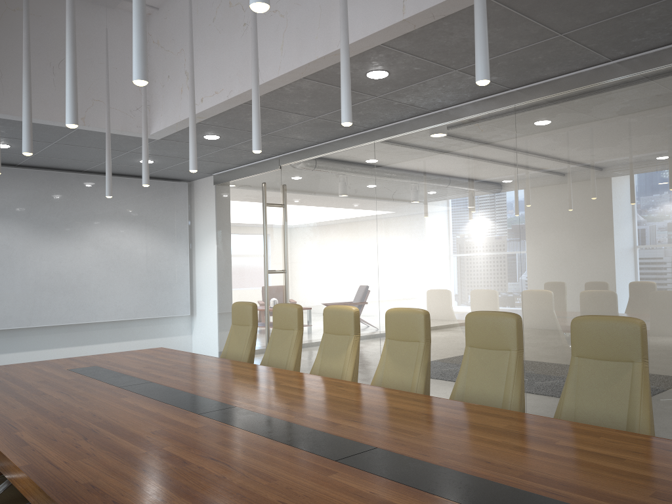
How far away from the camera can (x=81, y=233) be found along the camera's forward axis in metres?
9.59

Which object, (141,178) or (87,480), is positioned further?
(141,178)

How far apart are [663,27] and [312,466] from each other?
4.17 m

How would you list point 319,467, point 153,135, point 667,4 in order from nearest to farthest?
point 319,467 → point 667,4 → point 153,135

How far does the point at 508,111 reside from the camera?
5.95 m

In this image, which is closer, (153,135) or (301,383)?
(301,383)

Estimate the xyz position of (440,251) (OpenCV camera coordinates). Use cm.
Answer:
(118, 0, 661)

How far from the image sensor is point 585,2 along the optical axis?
3976 mm

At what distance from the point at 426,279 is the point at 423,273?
85 mm

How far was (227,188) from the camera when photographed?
10056 millimetres

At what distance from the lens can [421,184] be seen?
681cm

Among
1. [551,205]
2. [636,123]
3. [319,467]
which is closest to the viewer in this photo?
[319,467]

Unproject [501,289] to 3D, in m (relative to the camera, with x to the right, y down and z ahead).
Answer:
(1.71, 0.38, 6.02)

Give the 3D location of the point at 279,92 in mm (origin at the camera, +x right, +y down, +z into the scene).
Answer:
(-562, -1582, 5760)

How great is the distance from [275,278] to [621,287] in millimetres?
5190

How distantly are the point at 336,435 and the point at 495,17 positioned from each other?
3103mm

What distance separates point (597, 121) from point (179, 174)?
7.23 m

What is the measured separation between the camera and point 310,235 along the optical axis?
27.4 ft

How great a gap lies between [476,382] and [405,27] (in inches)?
103

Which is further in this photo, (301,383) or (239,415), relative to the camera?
(301,383)

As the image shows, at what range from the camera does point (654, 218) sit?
4.91 m

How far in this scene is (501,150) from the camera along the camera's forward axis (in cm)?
602

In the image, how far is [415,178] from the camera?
6890mm
